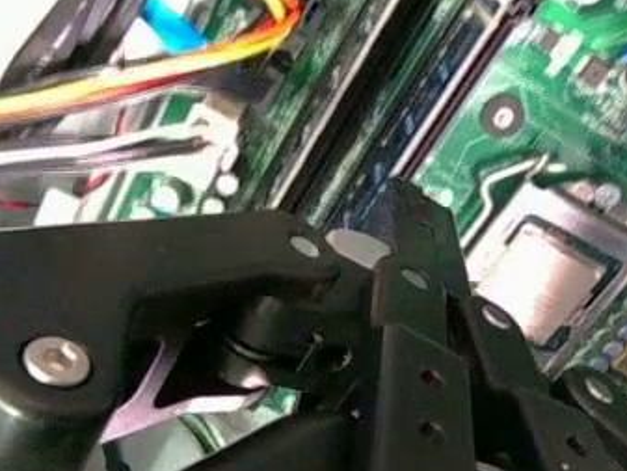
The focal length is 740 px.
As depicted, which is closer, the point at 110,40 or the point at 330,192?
the point at 110,40

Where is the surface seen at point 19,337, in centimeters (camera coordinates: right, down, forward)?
(-3.0, 1.1, 7.6)

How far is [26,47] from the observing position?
147 mm

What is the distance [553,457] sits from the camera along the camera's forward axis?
0.089m

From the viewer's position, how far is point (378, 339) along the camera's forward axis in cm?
9.9

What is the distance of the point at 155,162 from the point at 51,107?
29mm

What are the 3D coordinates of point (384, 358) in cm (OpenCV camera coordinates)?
(0.9, 1.6, 9.4)

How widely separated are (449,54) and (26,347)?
0.132 meters

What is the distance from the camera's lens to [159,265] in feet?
0.324

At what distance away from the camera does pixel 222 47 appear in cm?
15.7

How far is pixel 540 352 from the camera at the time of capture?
228mm

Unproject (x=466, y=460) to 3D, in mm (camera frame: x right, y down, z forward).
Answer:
(17, 26, 82)

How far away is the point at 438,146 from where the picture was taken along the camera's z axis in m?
0.204

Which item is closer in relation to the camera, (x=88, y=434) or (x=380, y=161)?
(x=88, y=434)

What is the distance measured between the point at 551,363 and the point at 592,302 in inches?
1.00

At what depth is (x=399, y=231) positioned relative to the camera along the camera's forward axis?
0.148m

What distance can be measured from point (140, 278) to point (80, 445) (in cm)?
2.5

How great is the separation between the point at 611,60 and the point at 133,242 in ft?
0.473

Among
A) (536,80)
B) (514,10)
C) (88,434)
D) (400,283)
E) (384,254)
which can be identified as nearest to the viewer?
(88,434)

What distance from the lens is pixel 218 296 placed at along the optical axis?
0.343ft

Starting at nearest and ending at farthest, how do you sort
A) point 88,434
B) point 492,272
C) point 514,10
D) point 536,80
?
point 88,434 → point 514,10 → point 536,80 → point 492,272

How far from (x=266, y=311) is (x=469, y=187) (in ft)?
0.378

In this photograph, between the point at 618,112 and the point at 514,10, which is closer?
the point at 514,10
